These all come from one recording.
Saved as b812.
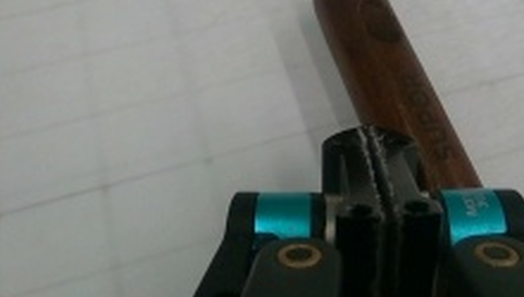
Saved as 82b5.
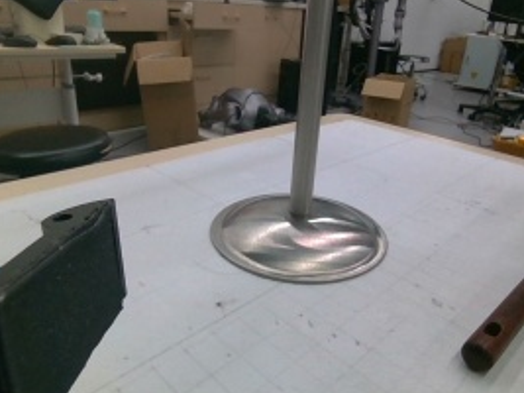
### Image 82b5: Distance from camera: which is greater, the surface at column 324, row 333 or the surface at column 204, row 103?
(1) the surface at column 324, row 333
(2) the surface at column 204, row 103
2

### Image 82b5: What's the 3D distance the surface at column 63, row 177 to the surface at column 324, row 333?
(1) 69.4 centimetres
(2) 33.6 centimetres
2

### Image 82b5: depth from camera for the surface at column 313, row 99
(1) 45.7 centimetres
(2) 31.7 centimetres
2

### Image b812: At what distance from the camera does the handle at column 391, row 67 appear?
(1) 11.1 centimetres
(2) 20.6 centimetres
1

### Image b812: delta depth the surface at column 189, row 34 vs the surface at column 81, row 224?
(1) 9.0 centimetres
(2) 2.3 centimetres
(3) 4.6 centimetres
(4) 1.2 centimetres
2

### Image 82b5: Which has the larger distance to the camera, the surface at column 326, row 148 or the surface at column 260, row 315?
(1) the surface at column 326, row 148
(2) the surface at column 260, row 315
1

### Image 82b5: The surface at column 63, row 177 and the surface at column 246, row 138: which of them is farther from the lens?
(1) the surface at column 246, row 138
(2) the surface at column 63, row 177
1

